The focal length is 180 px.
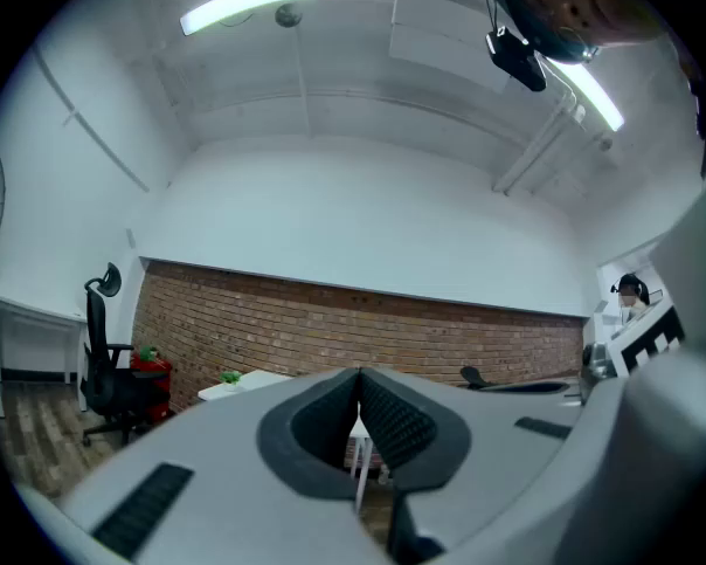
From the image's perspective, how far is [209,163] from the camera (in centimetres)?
145.6

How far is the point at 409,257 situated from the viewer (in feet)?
4.005

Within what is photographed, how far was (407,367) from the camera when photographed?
114.3 cm

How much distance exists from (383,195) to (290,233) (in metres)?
0.809

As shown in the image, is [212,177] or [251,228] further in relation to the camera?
[212,177]

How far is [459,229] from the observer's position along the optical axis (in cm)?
131.7

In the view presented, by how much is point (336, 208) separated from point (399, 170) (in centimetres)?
76.3

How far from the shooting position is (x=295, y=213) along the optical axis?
1278mm

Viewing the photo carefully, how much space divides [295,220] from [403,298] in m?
1.010

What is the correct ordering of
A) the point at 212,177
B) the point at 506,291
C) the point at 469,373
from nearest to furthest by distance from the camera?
the point at 469,373
the point at 506,291
the point at 212,177

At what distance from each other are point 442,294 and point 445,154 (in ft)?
5.305

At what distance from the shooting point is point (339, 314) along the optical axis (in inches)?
48.53

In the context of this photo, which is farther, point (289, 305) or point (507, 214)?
point (507, 214)

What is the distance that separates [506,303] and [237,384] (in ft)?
6.351

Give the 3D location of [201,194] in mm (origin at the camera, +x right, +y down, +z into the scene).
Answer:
(-1496, -865, 1325)

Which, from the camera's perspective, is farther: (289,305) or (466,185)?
(466,185)

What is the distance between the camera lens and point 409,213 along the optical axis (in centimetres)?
132.7

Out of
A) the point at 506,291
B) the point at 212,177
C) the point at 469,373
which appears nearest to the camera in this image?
the point at 469,373

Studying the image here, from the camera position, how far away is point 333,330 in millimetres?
1198

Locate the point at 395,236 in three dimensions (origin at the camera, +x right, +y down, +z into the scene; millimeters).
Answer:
(315, -339, 1260)

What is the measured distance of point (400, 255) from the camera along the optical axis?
1222 millimetres

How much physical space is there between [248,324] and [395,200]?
150.5 cm

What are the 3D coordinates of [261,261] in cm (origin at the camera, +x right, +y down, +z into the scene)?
(-64.8, -14.9, 116.4)
